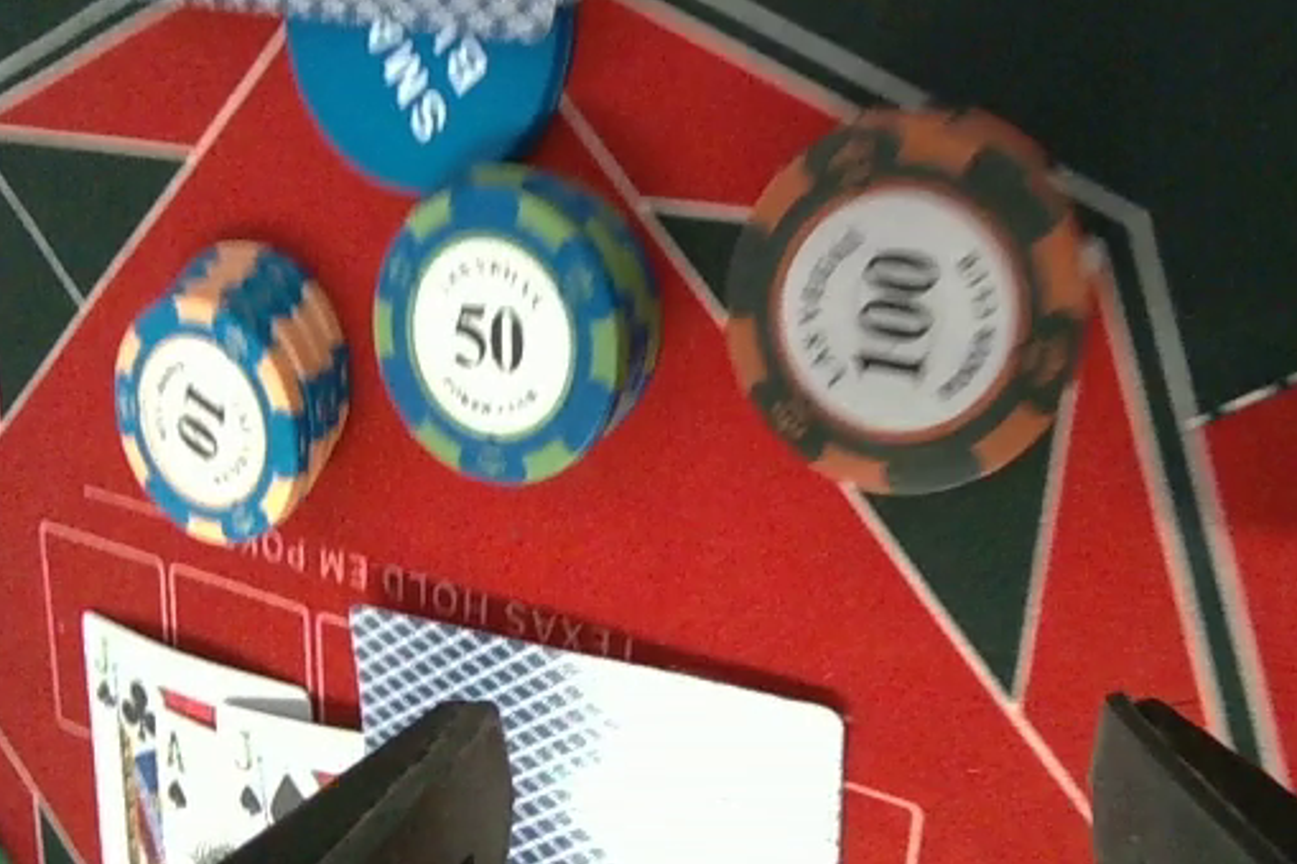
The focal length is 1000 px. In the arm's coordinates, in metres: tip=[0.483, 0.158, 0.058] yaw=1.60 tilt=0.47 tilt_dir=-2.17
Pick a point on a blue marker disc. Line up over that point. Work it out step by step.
Blue marker disc: pixel (416, 108)
Spot straight below the gripper: (911, 616)
Error right in the image ≈ -0.072 m
Error up in the image ≈ 0.067 m
Image right, in the arm's axes = (cos(yaw), sin(yaw)) = (cos(1.60), sin(1.60)) = (-0.029, 1.000)
Image up, in the arm's axes = (-sin(yaw), cos(yaw)) = (-1.000, -0.029)
Move = error right · image right + error up · image up = -0.072 · (-0.029, 1.000) + 0.067 · (-1.000, -0.029) = (-0.065, -0.074) m
Target = tip + move = (0.483, 0.158) + (-0.065, -0.074) = (0.418, 0.084) m
Length of the move = √((-0.065)² + (-0.074)²) = 0.098 m
Lined up to begin with (within 0.02 m)? 0.098 ≥ 0.02, so no
